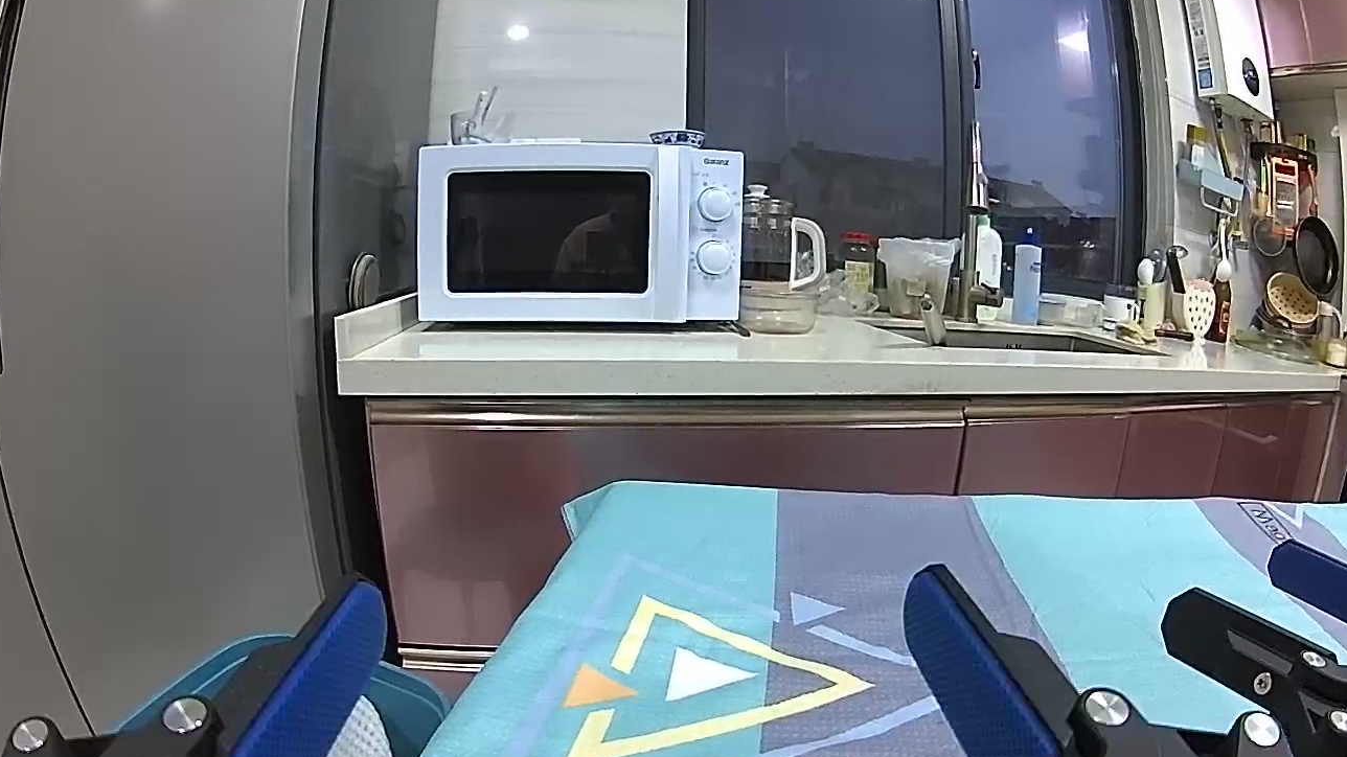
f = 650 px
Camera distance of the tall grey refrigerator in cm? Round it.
47 cm.
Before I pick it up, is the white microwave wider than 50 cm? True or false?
False.
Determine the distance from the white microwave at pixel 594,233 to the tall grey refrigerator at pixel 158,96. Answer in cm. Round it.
58 cm.
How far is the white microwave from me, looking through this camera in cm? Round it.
85 cm.
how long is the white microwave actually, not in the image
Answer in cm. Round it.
45 cm.
